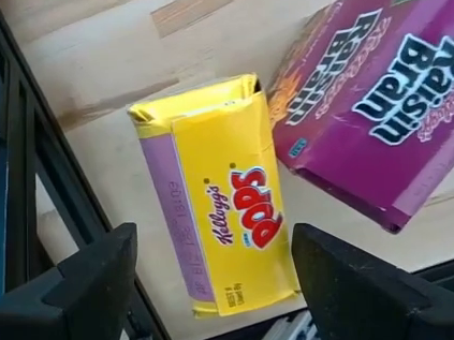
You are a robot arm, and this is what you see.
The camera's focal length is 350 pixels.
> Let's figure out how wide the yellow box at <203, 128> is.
3.7 cm
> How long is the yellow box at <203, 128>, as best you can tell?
7.4 cm
